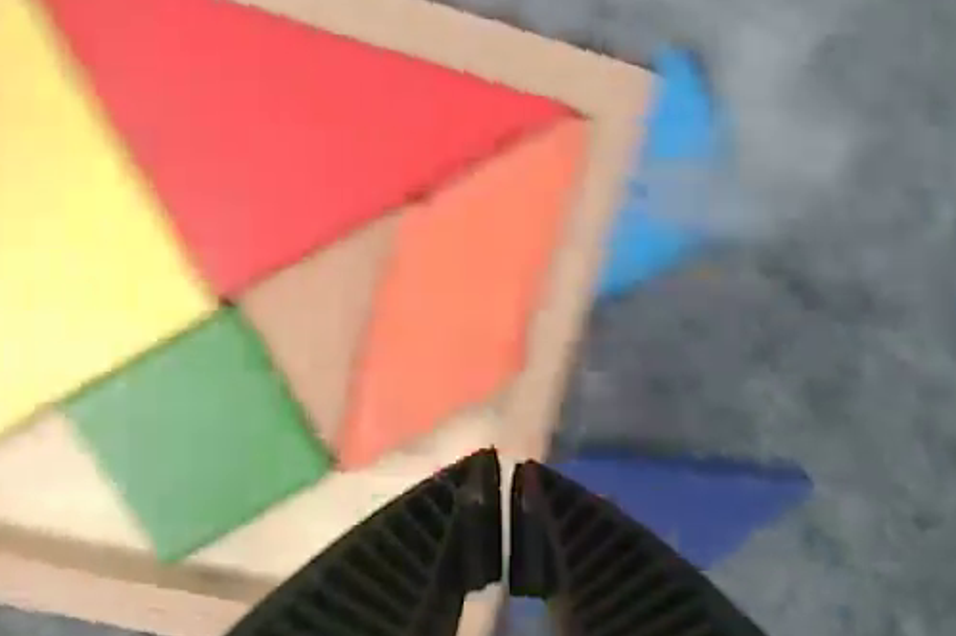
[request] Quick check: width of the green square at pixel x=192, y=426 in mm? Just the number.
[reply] 36
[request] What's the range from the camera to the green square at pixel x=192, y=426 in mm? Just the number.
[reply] 154
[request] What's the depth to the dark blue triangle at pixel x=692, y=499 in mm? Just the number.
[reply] 168
